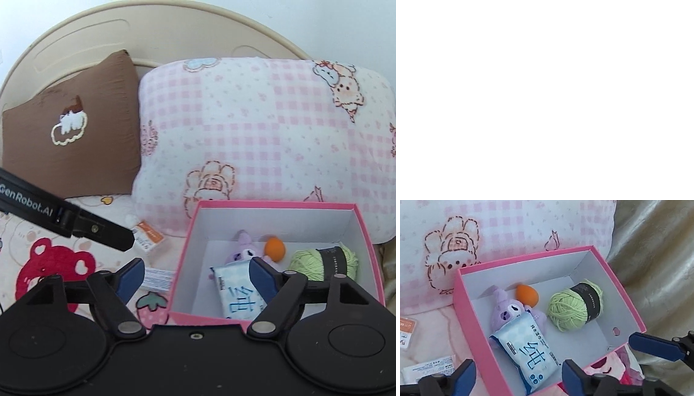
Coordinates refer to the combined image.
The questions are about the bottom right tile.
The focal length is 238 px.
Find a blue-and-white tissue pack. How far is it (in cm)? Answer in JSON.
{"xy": [530, 358], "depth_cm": 37.9}
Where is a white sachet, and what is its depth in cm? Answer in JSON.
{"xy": [429, 367], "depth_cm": 33.6}
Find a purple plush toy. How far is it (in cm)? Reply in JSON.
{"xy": [510, 312], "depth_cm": 40.3}
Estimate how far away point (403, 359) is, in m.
0.342
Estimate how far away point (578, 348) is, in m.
0.453
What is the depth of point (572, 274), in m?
0.527
